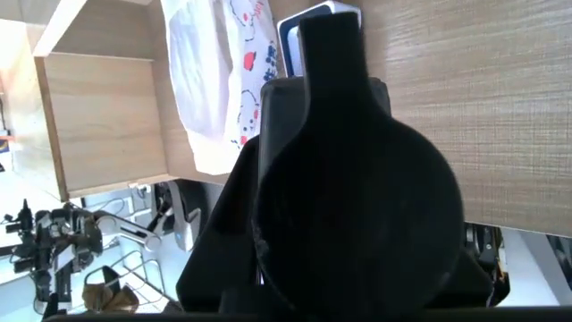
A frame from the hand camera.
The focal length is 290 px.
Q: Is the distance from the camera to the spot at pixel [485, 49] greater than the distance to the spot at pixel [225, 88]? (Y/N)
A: N
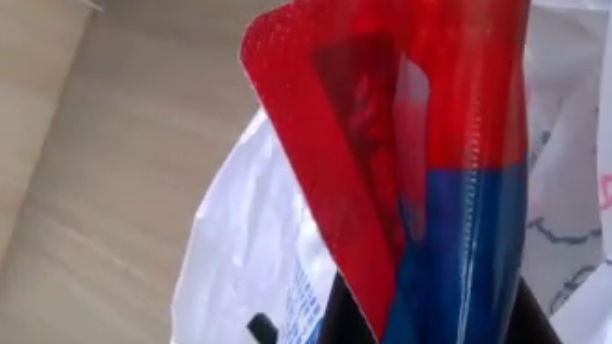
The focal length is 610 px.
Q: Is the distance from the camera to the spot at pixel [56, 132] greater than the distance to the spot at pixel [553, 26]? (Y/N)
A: Y
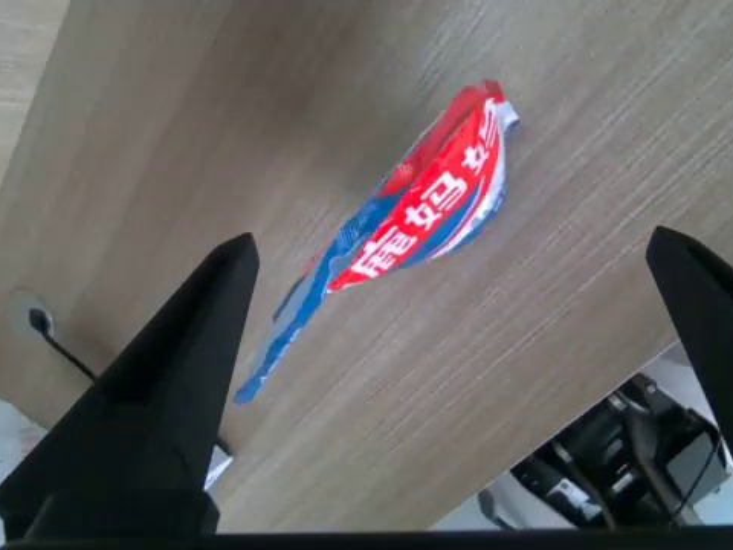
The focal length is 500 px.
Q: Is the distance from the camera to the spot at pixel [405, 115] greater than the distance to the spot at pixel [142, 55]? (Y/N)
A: N
